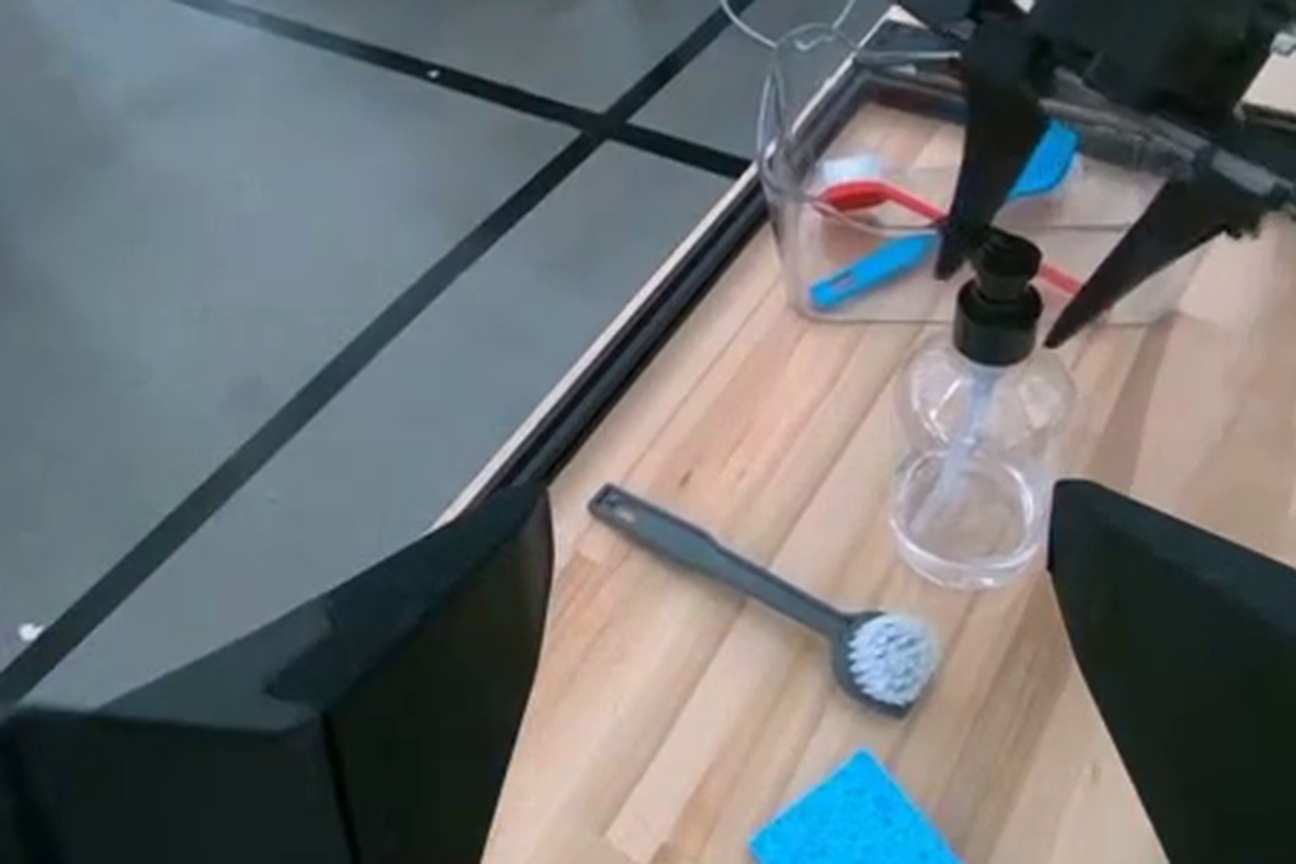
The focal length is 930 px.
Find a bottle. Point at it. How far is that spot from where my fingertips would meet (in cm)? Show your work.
Where the fingertips would meet: pixel (811, 530), depth ~ 11.0 cm
Bottle: pixel (982, 387), depth ~ 35.5 cm
Forward = object depth - fingertip depth = 35.5 - 11.0 = 24.5 cm
Right of the fingertips ~ 8.8 cm
Down from the fingertips ~ -1.2 cm
Distance = sqrt(forward**2 + right**2 + down**2) = sqrt(24.5**2 + 8.8**2 + (-1.2)**2) = 26.1 cm
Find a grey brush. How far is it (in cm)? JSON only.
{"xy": [885, 656], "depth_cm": 39.1}
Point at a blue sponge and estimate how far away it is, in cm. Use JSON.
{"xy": [853, 831], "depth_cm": 36.8}
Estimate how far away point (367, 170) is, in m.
2.136
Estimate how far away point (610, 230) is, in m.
1.922
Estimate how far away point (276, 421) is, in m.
1.685
